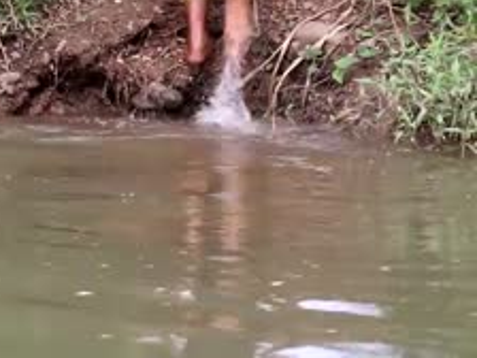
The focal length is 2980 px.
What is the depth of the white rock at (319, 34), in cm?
1100.9
